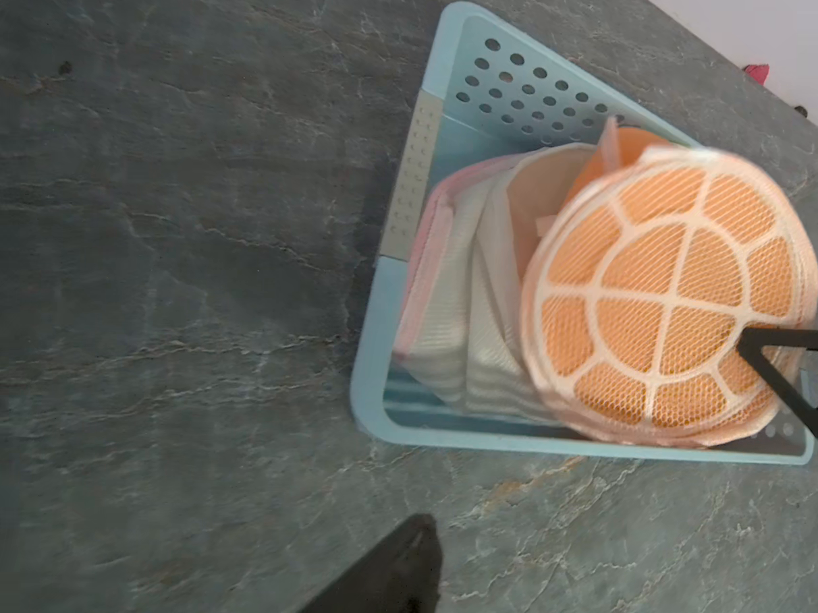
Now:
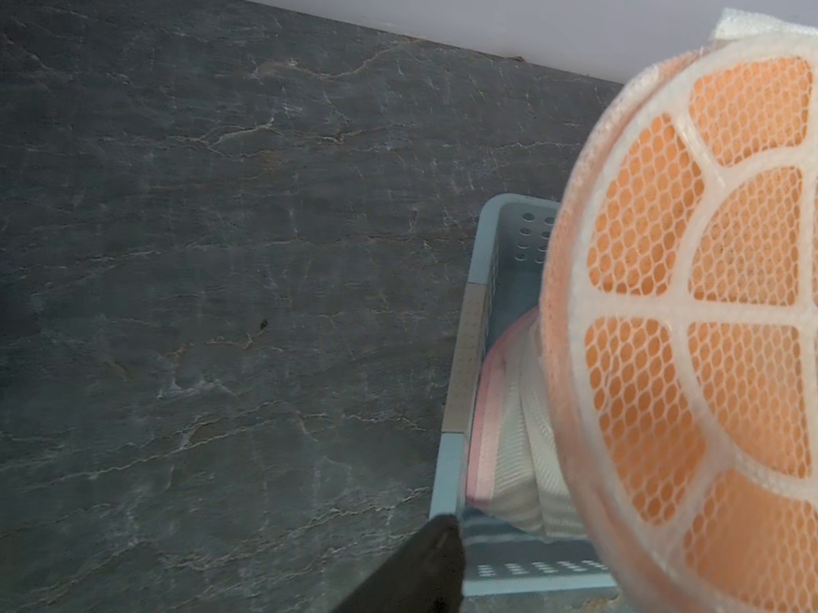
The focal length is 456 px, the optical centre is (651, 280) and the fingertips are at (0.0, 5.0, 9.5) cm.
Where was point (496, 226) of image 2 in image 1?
[458, 38]
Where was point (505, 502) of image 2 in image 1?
[428, 365]
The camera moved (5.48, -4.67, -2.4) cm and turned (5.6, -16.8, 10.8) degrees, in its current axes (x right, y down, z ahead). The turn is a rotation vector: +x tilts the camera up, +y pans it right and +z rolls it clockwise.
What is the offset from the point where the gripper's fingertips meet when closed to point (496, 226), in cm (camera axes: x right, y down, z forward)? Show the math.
Same point in image 1: (458, 38)
Lens distortion: small, but non-square pixels can throw off triangulation
Depth by eye: about 29.0 cm
Right of the camera: about -9.9 cm
Down from the camera: about -3.2 cm
From the fingertips = (right, down, depth) - fingertips = (-9.9, -3.2, 29.0) - (0.0, 5.0, 9.5) = (-9.9, -8.2, 19.5) cm
Between the fingers? no
